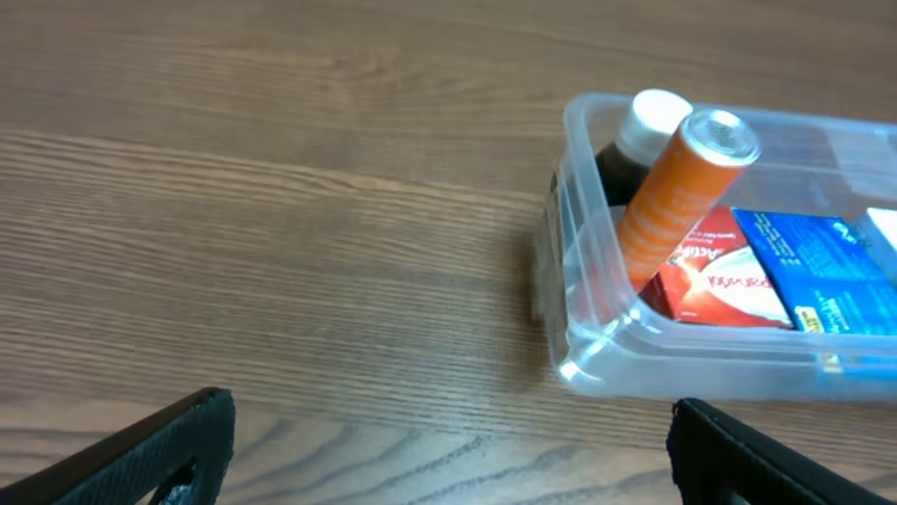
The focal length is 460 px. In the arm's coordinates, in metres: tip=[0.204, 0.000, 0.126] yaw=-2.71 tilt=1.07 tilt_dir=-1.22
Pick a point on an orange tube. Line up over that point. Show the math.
Orange tube: pixel (672, 211)
Where the gripper would land: (402, 496)
Gap right in the image ≈ 0.090 m
Gap up in the image ≈ 0.087 m
Image right, in the arm's axes = (cos(yaw), sin(yaw)) = (cos(-2.71), sin(-2.71)) = (-0.908, -0.418)
Image up, in the arm's axes = (-sin(yaw), cos(yaw)) = (0.418, -0.908)
Move = gap right · image right + gap up · image up = 0.090 · (-0.908, -0.418) + 0.087 · (0.418, -0.908) = (-0.045, -0.117) m
Goal = tip + move = (0.204, 0.000) + (-0.045, -0.117) = (0.159, -0.117) m
Distance to move = √((-0.045)² + (-0.117)²) = 0.125 m
Lined up before moving (within 0.02 m)? 0.125 ≥ 0.02, so no
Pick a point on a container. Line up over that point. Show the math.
Container: pixel (603, 352)
Where the gripper would land: (402, 496)
Gap right in the image ≈ 0.083 m
Gap up in the image ≈ 0.054 m
Image right, in the arm's axes = (cos(yaw), sin(yaw)) = (cos(-2.71), sin(-2.71)) = (-0.908, -0.418)
Image up, in the arm's axes = (-sin(yaw), cos(yaw)) = (0.418, -0.908)
Move = gap right · image right + gap up · image up = 0.083 · (-0.908, -0.418) + 0.054 · (0.418, -0.908) = (-0.053, -0.084) m
Goal = tip + move = (0.204, 0.000) + (-0.053, -0.084) = (0.151, -0.084) m
Distance to move = √((-0.053)² + (-0.084)²) = 0.099 m
Lined up before moving (within 0.02 m)? 0.099 ≥ 0.02, so no
